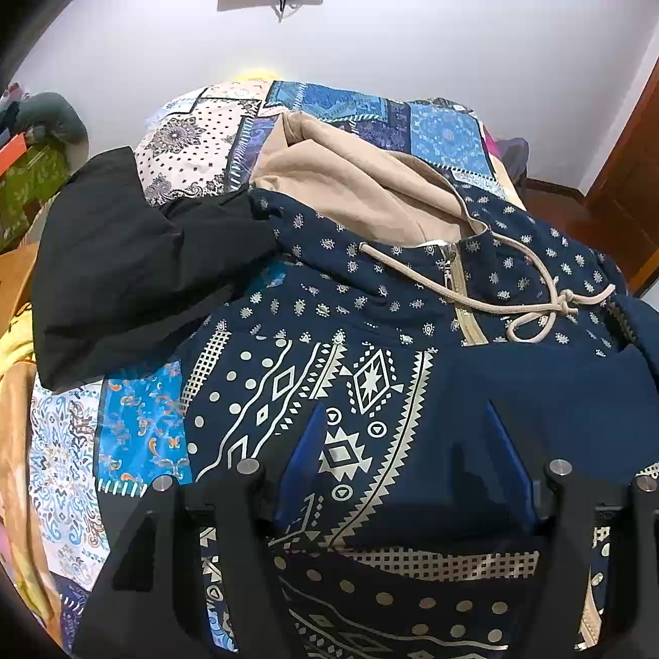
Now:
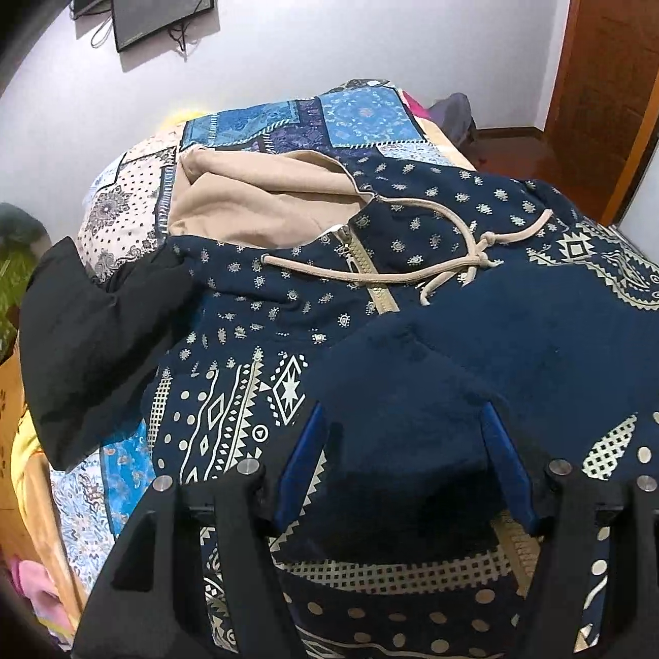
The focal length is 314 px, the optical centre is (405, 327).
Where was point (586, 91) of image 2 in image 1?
[637, 169]
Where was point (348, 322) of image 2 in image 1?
[432, 332]
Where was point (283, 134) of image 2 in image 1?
[369, 128]
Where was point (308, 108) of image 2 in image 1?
[398, 112]
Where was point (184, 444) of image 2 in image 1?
[236, 408]
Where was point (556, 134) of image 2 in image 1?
[597, 202]
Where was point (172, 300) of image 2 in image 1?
[246, 253]
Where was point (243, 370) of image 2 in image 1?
[321, 349]
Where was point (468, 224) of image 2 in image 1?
[552, 277]
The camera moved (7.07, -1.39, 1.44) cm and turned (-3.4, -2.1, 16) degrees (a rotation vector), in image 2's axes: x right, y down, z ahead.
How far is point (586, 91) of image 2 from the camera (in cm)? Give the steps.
Match in image 1: (637, 169)
Lens distortion: too large to triangulate
Depth ≈ 121.8 cm
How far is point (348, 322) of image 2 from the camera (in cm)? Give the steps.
Match in image 1: (432, 332)
Lens distortion: small
With the camera's turn undone = (432, 332) rotated by (3.4, 2.1, -16) degrees = (441, 304)
Shift in x = 441 − 348 = 93 px
Pixels from centre = 441 − 405 = 36 px
Depth = (focal length × move right − pixels from centre × move ahead) / shift = (314 × 7.07 − 36 × 1.44) / 93 = (2219.98 − 51.84) / 93 = 2168.14 / 93 = 23.3 cm
